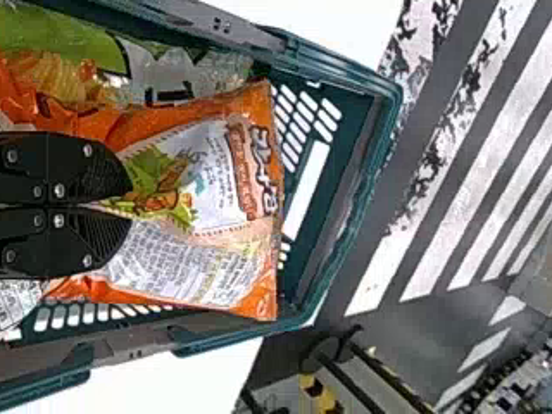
whats closer to the camera the point at 28,157 or the green bag at 61,37 the point at 28,157
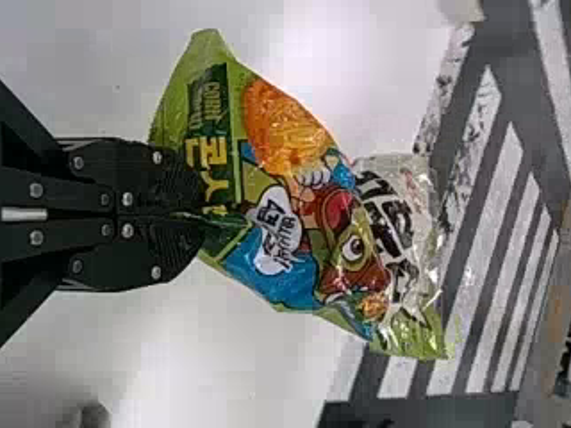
whats closer to the camera the point at 555,22 or the point at 505,47 the point at 505,47
